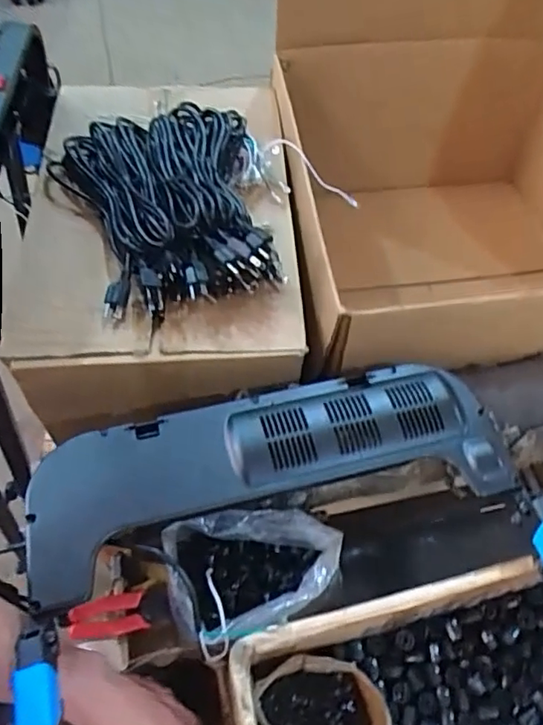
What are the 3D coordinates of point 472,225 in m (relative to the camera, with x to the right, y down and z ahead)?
(0.426, -0.290, 1.224)

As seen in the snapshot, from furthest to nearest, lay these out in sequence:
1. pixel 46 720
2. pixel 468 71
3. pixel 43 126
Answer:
pixel 468 71, pixel 43 126, pixel 46 720

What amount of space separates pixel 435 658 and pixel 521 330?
1.330 feet

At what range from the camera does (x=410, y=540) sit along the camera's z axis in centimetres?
88.7

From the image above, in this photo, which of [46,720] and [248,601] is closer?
[46,720]

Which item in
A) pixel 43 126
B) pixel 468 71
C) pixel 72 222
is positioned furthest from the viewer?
pixel 468 71

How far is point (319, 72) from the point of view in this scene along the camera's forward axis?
40.22 inches

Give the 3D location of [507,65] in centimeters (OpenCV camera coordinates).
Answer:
(42.2, -52.9, 103.3)

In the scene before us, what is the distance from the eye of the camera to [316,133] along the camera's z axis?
1143 millimetres

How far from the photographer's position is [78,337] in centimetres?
67.5

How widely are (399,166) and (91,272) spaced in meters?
0.692

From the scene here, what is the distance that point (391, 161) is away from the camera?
3.747 feet

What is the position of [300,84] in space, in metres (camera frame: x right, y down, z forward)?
(0.054, -0.508, 1.058)

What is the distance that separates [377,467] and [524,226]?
0.850 m

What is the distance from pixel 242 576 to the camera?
63.8cm

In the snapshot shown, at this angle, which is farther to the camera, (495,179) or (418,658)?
(495,179)

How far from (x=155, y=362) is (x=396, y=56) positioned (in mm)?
677

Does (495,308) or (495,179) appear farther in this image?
(495,179)

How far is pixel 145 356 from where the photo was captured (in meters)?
0.656

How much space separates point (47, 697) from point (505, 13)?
3.690 ft

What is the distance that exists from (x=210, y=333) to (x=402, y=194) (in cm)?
69.2

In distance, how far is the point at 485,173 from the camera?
1.191m

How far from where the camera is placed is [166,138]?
0.826 m
